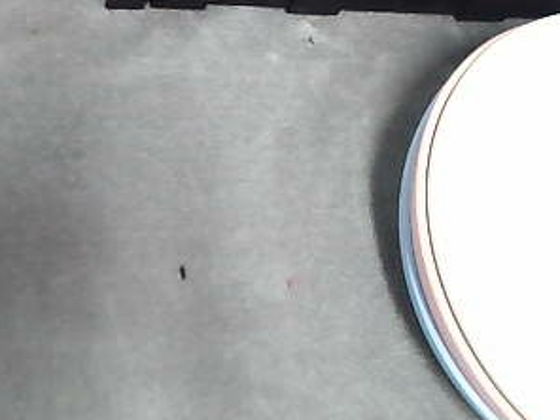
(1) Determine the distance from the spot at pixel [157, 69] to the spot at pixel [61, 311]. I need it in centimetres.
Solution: 10.9 centimetres
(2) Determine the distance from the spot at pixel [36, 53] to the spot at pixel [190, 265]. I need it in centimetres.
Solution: 10.2 centimetres
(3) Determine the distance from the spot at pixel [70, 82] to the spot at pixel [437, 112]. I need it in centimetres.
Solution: 14.3 centimetres
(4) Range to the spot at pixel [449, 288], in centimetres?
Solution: 31.9 centimetres
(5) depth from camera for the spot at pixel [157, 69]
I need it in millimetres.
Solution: 349 millimetres
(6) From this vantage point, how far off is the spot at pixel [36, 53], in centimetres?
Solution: 33.2 centimetres
